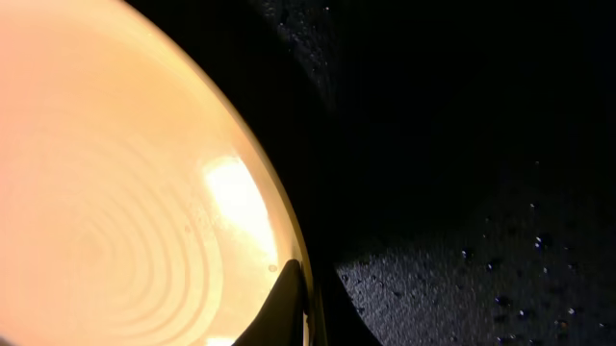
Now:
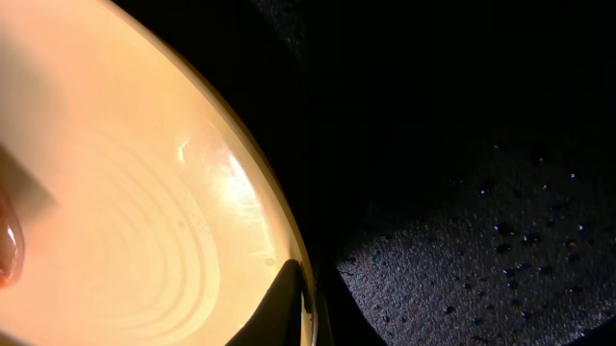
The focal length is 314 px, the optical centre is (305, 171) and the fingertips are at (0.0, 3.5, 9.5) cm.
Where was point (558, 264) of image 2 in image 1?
[548, 340]
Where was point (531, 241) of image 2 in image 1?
[526, 316]
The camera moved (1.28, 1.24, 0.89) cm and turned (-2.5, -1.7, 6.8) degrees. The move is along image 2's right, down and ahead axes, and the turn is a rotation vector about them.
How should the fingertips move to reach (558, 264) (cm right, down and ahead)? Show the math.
In image 1: (548, 340)
Lens distortion: small
Corrected for the turn = (548, 340) rotated by (2.5, 1.7, -6.8) degrees = (576, 296)
Shift in y = 296 - 264 = 32 px
Pixels from centre = 296 - 171 = 125 px
Depth = (focal length · move down - pixels from centre · move ahead) / shift = (314 · 1.24 - 125 · 0.89) / 32 = (389.36 - 111.25) / 32 = 278.11 / 32 = 8.7 cm
Right of the camera = (x - centre x) · depth / focal length = (558 - 305) · 8.7 / 314 = 7.0 cm
Down from the camera = (y - centre y) · depth / focal length = (264 - 171) · 8.7 / 314 = 2.6 cm
Offset = (right, down, depth) - fingertips = (7.0, 2.6, 8.7) - (0.0, 3.5, 9.5) = (7.0, -0.9, -0.8) cm
Would closing now pinch that exact spot? no
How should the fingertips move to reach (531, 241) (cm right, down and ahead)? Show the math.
In image 1: (526, 316)
Lens distortion: small
Corrected for the turn = (526, 316) rotated by (2.5, 1.7, -6.8) degrees = (551, 275)
Shift in y = 275 - 241 = 34 px
Pixels from centre = 275 - 171 = 104 px
Depth = (focal length · move down - pixels from centre · move ahead) / shift = (314 · 1.24 - 104 · 0.89) / 34 = (389.36 - 92.56) / 34 = 296.8 / 34 = 8.7 cm
Right of the camera = (x - centre x) · depth / focal length = (531 - 305) · 8.7 / 314 = 6.3 cm
Down from the camera = (y - centre y) · depth / focal length = (241 - 171) · 8.7 / 314 = 1.9 cm
Offset = (right, down, depth) - fingertips = (6.3, 1.9, 8.7) - (0.0, 3.5, 9.5) = (6.3, -1.6, -0.8) cm
Would closing now pinch that exact spot? no
